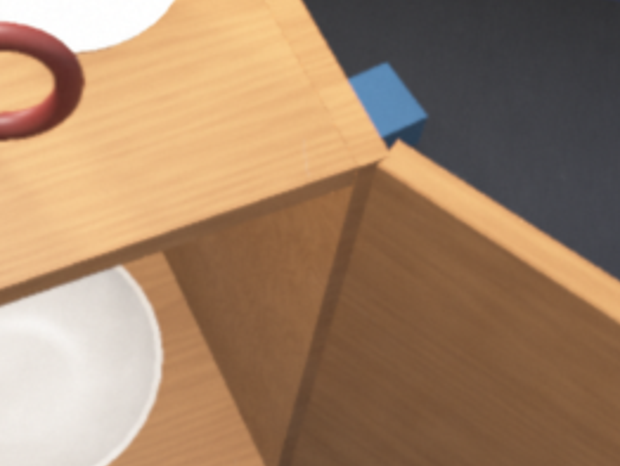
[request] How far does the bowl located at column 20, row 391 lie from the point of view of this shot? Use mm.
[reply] 819mm
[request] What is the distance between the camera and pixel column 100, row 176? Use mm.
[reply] 546mm
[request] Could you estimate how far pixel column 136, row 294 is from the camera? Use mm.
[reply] 816mm
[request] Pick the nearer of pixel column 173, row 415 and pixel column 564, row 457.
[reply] Pixel column 564, row 457
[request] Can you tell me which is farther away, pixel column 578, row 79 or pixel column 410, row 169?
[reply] Pixel column 578, row 79
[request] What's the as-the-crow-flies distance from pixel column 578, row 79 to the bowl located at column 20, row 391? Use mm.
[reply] 402mm
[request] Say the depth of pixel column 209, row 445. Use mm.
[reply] 821mm
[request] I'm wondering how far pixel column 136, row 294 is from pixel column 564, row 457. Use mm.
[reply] 271mm
